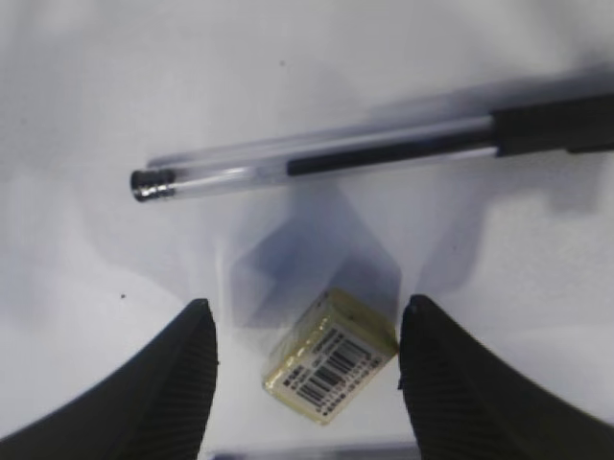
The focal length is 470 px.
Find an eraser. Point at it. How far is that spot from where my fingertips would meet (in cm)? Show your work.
Where the fingertips would meet: pixel (304, 310), depth: about 12.1 cm
Eraser: pixel (329, 356), depth: about 11.9 cm
Ahead = object depth - fingertip depth = 11.9 - 12.1 = -0.2 cm
Right of the fingertips: about 0.6 cm
Down from the fingertips: about 1.1 cm
Total distance = sqrt(ahead^2 + right^2 + down^2) = sqrt((-0.2)^2 + 0.6^2 + 1.1^2) = 1.3 cm
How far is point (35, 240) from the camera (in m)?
0.126
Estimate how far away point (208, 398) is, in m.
0.110
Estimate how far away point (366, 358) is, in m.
0.119
